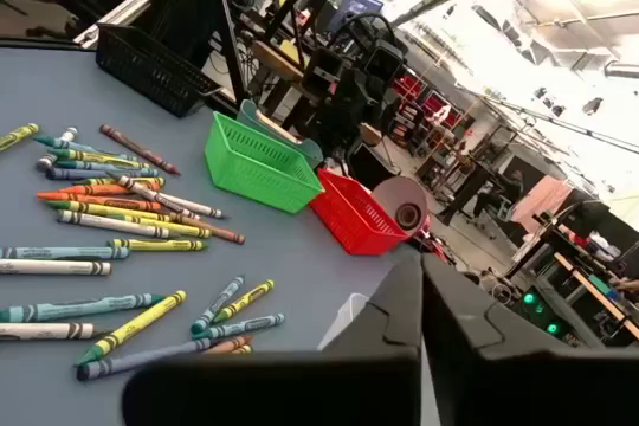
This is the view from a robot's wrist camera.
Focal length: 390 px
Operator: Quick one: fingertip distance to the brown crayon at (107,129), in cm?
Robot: Around 42.2 cm to the brown crayon at (107,129).
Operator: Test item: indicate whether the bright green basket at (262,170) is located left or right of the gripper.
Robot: Confirmed: left.
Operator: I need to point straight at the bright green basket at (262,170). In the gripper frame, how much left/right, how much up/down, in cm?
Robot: The gripper should go 16.1 cm left and 7.2 cm down.
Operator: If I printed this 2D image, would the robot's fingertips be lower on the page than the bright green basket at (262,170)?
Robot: Yes.
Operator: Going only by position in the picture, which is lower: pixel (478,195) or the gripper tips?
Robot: The gripper tips are lower in the picture.
